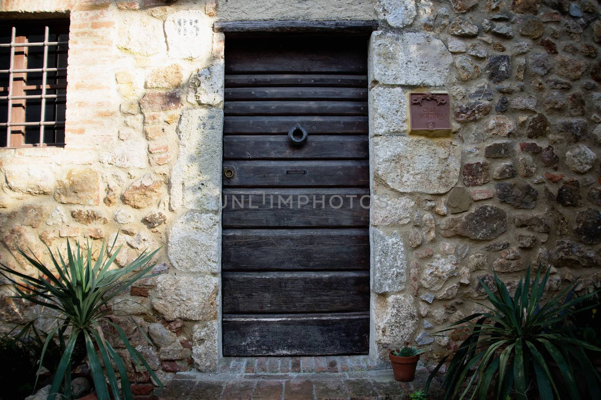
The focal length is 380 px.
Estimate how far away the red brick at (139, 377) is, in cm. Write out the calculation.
Edges: (128, 377), (150, 376)
True size ≈ 13.4 cm
Apparent size = sqrt((150 - 128)^2 + (377 - 376)^2) = 22 px
Depth = focal length * true size / apparent size = 380 * 13.4 / 22 = 231.5 cm
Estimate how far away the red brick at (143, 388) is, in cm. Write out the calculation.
Edges: (130, 389), (153, 388)
True size ≈ 14.2 cm
Apparent size = sqrt((153 - 130)^2 + (389 - 388)^2) = 23 px
Depth = focal length * true size / apparent size = 380 * 14.2 / 23 = 234.6 cm
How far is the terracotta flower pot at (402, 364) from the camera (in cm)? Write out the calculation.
Edges: (390, 350), (412, 380)
True size ≈ 21.4 cm
Apparent size = sqrt((412 - 390)^2 + (380 - 350)^2) = 37 px
Depth = focal length * true size / apparent size = 380 * 21.4 / 37 = 219.8 cm
